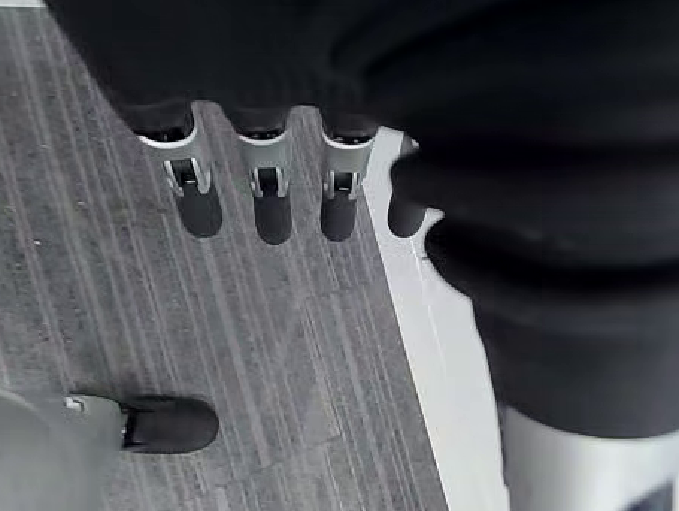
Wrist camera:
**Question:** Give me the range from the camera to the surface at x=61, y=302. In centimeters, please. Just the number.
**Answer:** 54.8

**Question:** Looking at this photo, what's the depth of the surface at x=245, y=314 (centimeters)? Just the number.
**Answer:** 63.2

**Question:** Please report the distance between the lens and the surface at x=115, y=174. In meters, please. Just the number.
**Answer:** 0.587

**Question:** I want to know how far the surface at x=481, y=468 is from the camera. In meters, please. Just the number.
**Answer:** 0.669

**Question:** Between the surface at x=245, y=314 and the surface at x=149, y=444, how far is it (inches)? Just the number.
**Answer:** 7.6

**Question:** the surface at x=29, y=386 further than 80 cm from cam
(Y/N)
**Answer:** N.

